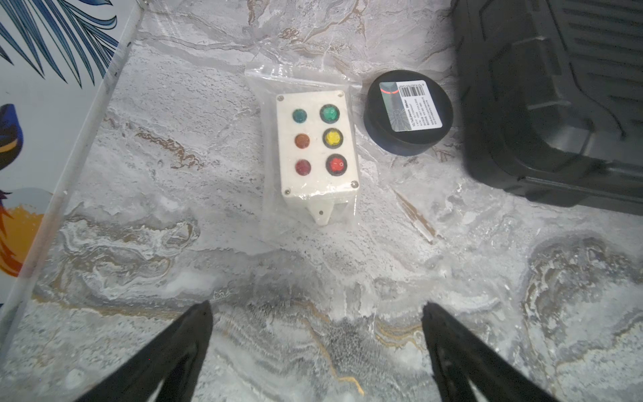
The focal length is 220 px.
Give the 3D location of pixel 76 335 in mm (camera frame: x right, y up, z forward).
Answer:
(-164, -93, 154)

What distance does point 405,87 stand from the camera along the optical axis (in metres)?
0.221

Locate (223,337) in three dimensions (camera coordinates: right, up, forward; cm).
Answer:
(-6.5, -9.7, 15.8)

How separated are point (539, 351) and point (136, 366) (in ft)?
0.809

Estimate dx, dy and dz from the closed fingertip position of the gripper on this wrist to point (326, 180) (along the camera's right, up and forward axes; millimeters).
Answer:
(7, 57, 68)

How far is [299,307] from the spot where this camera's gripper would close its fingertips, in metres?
0.079

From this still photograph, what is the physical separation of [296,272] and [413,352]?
0.099m

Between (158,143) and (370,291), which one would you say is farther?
(158,143)

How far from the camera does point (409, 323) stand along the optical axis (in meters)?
0.167

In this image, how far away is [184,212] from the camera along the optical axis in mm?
187

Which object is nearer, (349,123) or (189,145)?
(349,123)

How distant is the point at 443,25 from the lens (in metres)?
0.292

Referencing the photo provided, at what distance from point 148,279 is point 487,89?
0.309 m

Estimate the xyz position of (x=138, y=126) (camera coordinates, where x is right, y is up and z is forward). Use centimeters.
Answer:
(-16.9, 5.7, 21.3)

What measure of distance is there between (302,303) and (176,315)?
0.090 metres

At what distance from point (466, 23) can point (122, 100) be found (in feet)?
1.195

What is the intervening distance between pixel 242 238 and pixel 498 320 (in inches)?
8.17

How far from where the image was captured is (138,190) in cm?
19.1

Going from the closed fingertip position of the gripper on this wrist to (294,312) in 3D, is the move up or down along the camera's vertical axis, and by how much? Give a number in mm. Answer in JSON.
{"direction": "down", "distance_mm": 34}

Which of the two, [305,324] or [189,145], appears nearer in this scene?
[305,324]

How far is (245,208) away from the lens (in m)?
0.191

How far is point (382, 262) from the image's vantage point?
0.596ft

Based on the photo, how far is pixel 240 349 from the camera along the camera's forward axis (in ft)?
0.511

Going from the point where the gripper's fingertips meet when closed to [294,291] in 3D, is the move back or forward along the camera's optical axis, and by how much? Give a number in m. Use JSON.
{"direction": "forward", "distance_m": 0.075}

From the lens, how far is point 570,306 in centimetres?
17.8
